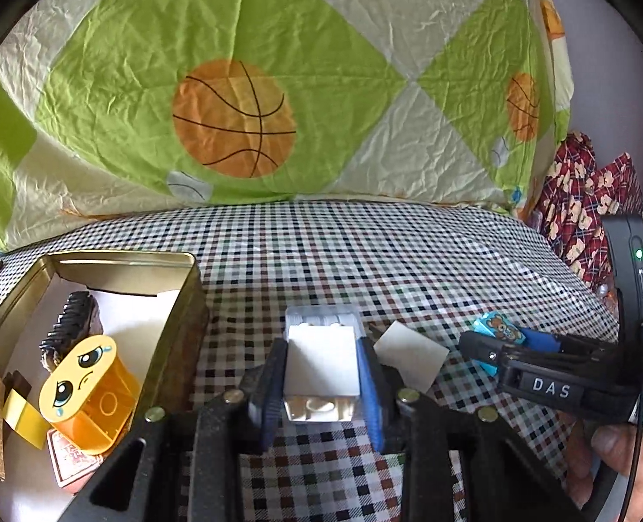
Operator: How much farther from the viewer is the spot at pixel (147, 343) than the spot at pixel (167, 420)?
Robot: 9.7 centimeters
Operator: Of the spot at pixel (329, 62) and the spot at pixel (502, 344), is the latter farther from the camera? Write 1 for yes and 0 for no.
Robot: 0
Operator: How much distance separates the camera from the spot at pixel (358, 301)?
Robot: 23.0 centimeters
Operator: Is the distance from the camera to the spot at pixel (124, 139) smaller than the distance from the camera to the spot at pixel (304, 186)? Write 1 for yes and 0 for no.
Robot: 1
